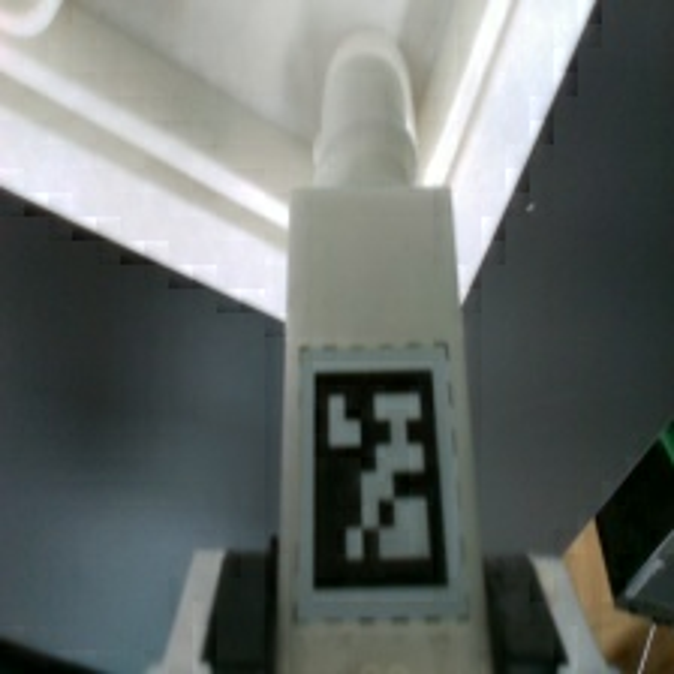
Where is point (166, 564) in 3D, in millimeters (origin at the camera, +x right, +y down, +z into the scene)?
(-118, 88, 321)

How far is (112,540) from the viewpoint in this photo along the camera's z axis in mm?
310

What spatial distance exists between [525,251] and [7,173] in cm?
19.9

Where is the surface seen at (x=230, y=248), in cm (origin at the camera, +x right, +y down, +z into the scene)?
(-4.0, -1.7, 17.1)

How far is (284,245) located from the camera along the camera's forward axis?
172 mm

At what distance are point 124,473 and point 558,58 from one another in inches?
9.97

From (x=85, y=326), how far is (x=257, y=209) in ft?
0.38

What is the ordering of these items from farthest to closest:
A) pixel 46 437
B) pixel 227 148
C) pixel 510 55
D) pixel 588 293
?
pixel 46 437 > pixel 588 293 > pixel 227 148 > pixel 510 55

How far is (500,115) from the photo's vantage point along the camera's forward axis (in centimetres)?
15.2

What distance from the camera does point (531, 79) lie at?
0.15 m

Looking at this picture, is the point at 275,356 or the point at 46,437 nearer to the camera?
the point at 275,356

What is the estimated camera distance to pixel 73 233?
0.681ft

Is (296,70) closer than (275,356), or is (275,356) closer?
(296,70)

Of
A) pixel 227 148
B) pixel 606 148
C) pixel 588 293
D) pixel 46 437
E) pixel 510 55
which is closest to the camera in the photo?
pixel 510 55

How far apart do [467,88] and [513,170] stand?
0.078ft

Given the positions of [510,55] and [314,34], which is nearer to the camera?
[510,55]

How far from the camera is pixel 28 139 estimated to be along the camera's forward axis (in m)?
0.15

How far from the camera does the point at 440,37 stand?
16.9 centimetres

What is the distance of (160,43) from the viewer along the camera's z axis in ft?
0.56

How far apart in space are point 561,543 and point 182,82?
0.887 feet

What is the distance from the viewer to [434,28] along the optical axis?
0.17 meters

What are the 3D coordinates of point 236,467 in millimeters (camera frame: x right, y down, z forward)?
(-62, 45, 277)

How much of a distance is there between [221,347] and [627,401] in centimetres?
21.0
